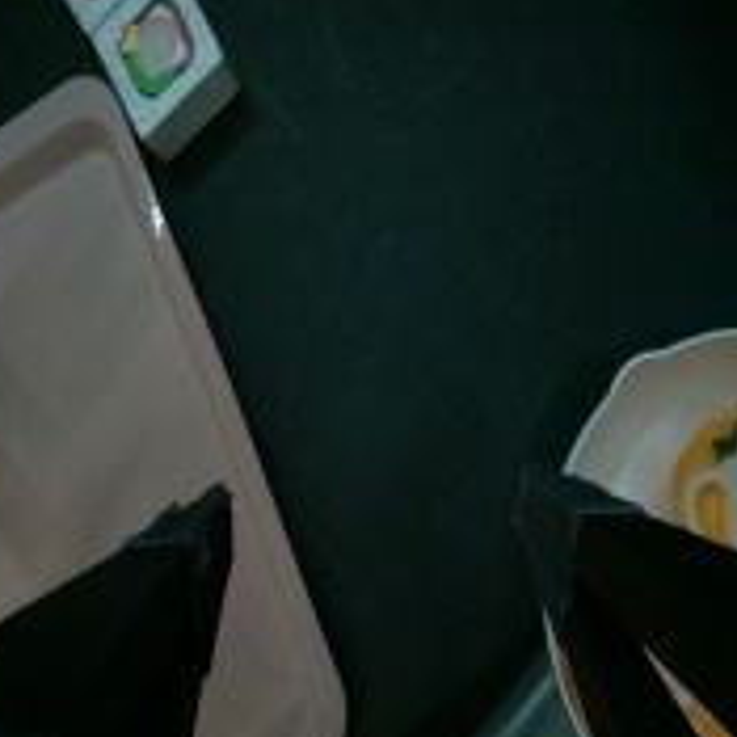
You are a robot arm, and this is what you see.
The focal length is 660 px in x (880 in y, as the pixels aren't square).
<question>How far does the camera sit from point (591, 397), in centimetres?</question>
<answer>23.1 centimetres</answer>
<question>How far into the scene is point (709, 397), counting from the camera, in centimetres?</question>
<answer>21.3 centimetres</answer>
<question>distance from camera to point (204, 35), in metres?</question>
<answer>0.246 metres</answer>
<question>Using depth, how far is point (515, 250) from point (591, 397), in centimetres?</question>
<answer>4.7 centimetres</answer>
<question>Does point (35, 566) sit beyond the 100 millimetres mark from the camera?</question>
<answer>Yep</answer>
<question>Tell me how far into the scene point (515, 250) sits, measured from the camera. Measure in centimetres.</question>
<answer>24.1 centimetres</answer>
